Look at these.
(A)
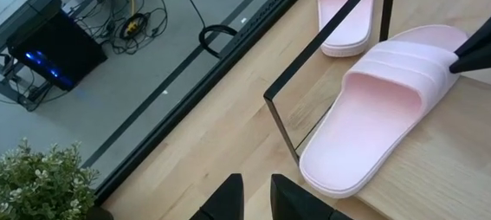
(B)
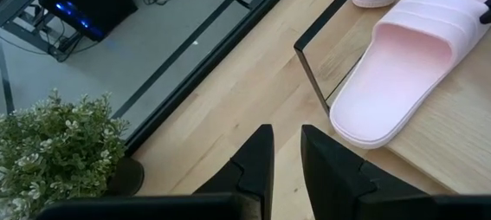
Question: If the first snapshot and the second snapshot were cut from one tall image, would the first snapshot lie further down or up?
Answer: up

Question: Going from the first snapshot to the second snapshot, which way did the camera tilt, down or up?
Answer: down

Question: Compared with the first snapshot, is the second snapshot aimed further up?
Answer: no

